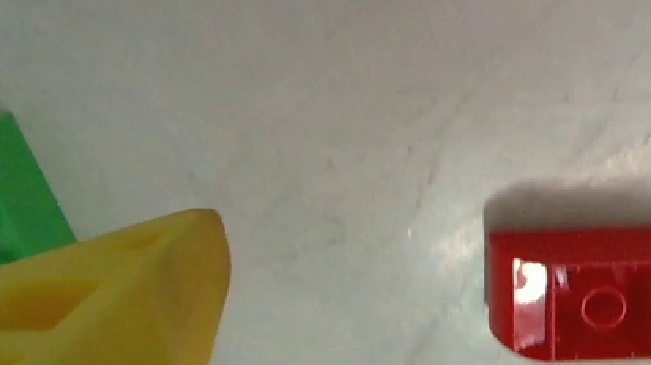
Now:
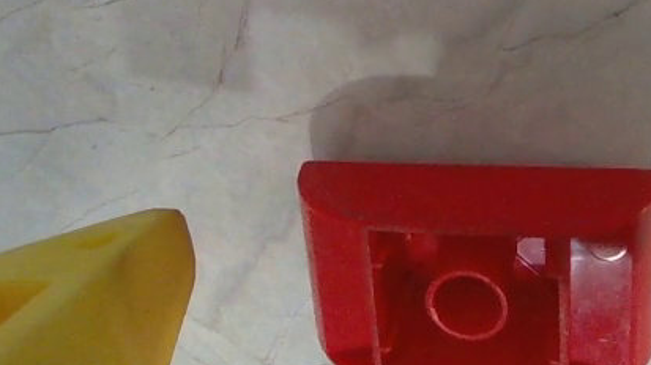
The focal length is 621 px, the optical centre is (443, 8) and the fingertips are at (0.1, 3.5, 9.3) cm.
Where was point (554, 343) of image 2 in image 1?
out of view
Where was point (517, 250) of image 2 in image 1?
[632, 273]
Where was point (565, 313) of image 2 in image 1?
out of view
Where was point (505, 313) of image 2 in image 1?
[624, 311]
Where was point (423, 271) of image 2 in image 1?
[576, 292]
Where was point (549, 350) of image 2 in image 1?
[650, 329]
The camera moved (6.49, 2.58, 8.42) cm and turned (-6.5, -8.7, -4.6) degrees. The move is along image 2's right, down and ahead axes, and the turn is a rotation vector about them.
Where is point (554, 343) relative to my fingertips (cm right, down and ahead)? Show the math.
In image 1: out of view, so can't triangulate
Depth ~ 9.8 cm
Right of the camera = (x - centre x) * depth / focal length = (554 - 443) * 9.8 / 621 = 1.8 cm
Down from the camera = (y - centre y) * depth / focal length = (343 - 8) * 9.8 / 621 = 5.3 cm
Offset = (right, down, depth) - fingertips = (1.8, 5.3, 9.8) - (0.1, 3.5, 9.3) = (1.7, 1.8, 0.5) cm
If I closed now, would that point be between the fingertips? no
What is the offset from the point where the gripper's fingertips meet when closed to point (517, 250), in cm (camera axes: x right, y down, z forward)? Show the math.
In image 1: (632, 273)
Lens distortion: small
Without the rotation = (632, 273) rotated by (6.5, 8.7, 4.6) degrees = (710, 223)
Disparity in x = 710 - 517 = 193 px
Pixels from centre = 710 - 443 = 267 px
Depth = (focal length * move right - pixels from centre * move ahead) / disparity = (621 * 6.49 - 267 * 8.42) / 193 = (4030.29 - 2248.14) / 193 = 1782.15 / 193 = 9.2 cm
Right of the camera = (x - centre x) * depth / focal length = (517 - 443) * 9.2 / 621 = 1.1 cm
Down from the camera = (y - centre y) * depth / focal length = (250 - 8) * 9.2 / 621 = 3.6 cm
Offset = (right, down, depth) - fingertips = (1.1, 3.6, 9.2) - (0.1, 3.5, 9.3) = (1.0, 0.1, -0.1) cm
If I closed now, would that point be between the fingertips? yes
